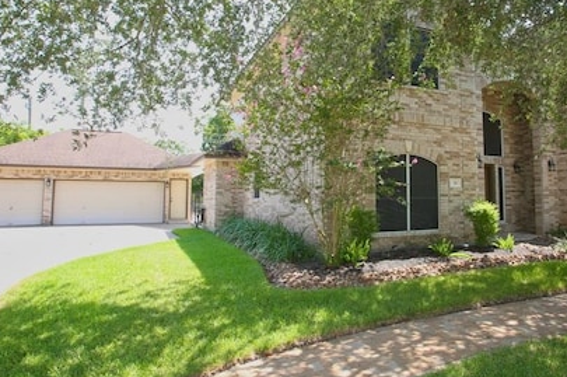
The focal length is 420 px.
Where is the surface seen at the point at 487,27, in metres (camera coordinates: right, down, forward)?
(4.02, -3.17, 7.62)

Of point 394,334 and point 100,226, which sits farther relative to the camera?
point 100,226

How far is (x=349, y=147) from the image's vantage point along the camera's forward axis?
8.60 m

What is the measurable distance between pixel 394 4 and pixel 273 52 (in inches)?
103

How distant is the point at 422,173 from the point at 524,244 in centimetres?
369

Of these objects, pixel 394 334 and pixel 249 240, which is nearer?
pixel 394 334

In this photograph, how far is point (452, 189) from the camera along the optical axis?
35.0 feet

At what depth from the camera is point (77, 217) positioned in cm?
2572

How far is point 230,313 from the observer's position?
19.7ft

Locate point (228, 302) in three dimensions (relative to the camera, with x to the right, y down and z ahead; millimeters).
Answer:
(-755, 1662, 6562)

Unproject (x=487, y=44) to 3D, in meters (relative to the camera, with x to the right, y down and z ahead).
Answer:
(4.07, -2.87, 7.73)

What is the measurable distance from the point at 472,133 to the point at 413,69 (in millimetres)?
2439

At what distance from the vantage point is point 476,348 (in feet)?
14.2

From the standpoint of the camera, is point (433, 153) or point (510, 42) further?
point (433, 153)

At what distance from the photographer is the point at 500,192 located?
13.6m

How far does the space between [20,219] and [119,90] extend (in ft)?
65.6

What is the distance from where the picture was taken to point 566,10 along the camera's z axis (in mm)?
7017

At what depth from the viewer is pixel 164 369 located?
14.3 ft

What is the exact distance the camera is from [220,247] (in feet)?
41.2

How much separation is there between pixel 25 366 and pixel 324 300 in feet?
11.5

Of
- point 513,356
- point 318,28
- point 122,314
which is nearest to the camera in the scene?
point 513,356

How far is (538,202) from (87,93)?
13.1 meters

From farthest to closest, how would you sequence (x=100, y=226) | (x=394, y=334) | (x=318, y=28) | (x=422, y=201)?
(x=100, y=226), (x=422, y=201), (x=318, y=28), (x=394, y=334)
